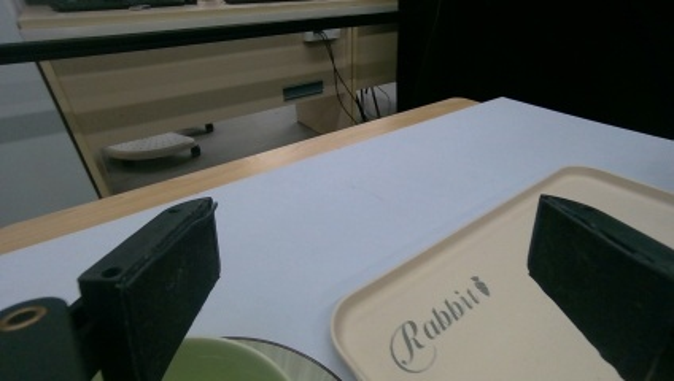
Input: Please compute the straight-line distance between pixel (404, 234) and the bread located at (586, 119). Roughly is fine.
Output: not in frame
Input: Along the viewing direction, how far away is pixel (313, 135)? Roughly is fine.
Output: 194 cm
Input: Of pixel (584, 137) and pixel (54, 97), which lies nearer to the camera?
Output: pixel (584, 137)
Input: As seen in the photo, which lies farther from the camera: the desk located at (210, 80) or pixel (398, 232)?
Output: the desk located at (210, 80)
